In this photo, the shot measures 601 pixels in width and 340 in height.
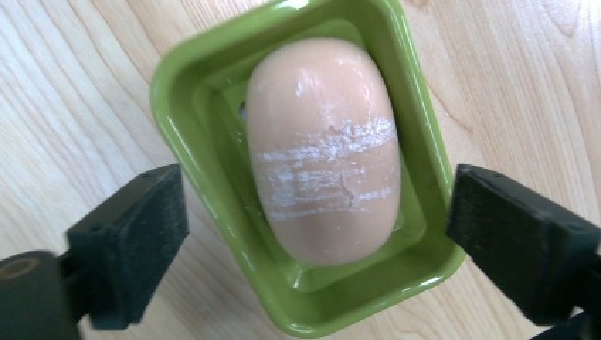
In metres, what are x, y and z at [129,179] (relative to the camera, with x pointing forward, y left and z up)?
(0.143, 0.079, -0.004)

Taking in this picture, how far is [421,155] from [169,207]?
3.50 inches

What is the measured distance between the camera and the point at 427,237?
0.476ft

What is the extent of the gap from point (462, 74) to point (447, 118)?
0.073ft

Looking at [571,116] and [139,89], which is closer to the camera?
[139,89]

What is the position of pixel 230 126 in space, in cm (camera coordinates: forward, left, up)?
(13.4, 3.0, 1.9)

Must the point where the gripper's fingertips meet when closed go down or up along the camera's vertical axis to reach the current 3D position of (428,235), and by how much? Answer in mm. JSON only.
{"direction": "down", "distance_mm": 25}

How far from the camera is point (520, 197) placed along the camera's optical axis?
0.070m

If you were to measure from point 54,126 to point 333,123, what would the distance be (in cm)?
12.2

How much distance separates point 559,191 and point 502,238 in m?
0.144

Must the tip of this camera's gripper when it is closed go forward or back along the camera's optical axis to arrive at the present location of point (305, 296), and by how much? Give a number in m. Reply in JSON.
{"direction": "forward", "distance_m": 0.035}

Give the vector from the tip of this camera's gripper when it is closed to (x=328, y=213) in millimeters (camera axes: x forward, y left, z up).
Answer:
(6, -2, -10)

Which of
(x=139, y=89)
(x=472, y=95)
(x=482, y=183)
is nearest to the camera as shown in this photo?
(x=482, y=183)

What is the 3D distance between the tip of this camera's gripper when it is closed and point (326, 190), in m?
0.003

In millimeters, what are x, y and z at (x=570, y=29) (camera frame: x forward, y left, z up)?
(151, -133, 69)

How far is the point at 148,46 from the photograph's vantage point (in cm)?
12.9

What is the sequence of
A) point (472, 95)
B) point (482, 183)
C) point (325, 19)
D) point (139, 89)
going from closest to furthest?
point (482, 183) → point (325, 19) → point (139, 89) → point (472, 95)

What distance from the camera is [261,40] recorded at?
10.6 centimetres

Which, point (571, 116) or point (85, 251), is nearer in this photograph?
point (85, 251)

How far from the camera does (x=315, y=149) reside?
0.109m

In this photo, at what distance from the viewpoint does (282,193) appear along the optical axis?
0.116 metres

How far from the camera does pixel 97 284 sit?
0.060 metres

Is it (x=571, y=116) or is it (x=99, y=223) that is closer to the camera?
(x=99, y=223)

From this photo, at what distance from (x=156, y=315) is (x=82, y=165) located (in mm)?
86

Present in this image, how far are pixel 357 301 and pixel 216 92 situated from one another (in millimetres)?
111

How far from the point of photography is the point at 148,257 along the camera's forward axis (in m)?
0.071

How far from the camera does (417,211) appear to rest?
0.145 meters
